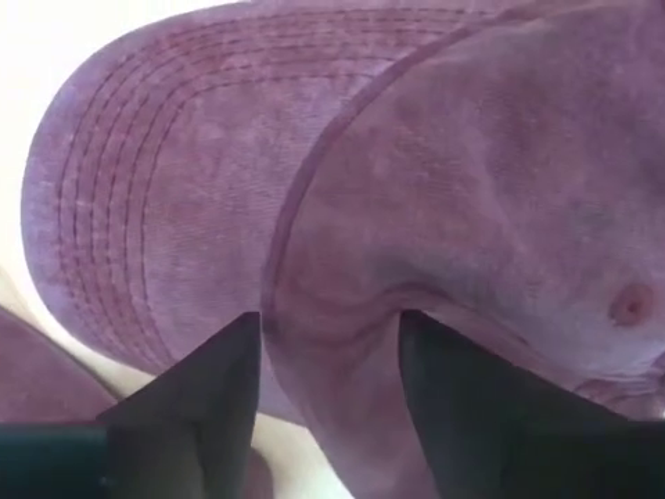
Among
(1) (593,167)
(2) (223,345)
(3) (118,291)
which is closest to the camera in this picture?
(2) (223,345)

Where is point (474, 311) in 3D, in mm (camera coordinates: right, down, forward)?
(35, 15, 115)

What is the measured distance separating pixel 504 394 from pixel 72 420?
176mm

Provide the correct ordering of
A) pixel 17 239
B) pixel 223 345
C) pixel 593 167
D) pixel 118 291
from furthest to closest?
pixel 17 239, pixel 118 291, pixel 593 167, pixel 223 345

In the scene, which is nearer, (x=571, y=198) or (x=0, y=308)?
(x=571, y=198)

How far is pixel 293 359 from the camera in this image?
0.120 m

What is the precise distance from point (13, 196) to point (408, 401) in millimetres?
164

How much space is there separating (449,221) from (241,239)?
0.052 metres

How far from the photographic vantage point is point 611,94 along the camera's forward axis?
101mm

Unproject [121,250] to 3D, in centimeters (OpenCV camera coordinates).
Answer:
(-5.9, 0.0, 12.0)

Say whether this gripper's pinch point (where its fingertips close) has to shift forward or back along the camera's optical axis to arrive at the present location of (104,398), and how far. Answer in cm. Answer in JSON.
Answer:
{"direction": "forward", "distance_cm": 7.6}

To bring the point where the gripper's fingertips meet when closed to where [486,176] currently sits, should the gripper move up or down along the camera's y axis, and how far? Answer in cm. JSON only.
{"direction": "up", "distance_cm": 3.6}

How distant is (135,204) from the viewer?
118 millimetres

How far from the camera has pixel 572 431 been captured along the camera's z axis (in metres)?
0.057

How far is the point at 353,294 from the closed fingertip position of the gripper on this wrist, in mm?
10

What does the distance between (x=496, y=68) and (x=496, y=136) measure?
0.050ft

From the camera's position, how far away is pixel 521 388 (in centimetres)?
7.0

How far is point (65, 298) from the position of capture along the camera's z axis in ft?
0.429

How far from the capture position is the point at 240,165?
0.116 metres

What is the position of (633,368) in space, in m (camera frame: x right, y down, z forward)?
(0.078, 0.031, 0.122)

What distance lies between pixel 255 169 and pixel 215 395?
0.068 meters

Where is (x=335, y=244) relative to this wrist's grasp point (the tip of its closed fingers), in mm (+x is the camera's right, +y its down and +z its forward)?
(0, -20, 4)

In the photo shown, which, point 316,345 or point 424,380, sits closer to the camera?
point 424,380

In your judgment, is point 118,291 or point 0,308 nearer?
point 118,291

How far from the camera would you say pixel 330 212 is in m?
0.114

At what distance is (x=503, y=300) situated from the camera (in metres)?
0.112

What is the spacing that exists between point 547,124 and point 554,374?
0.063m
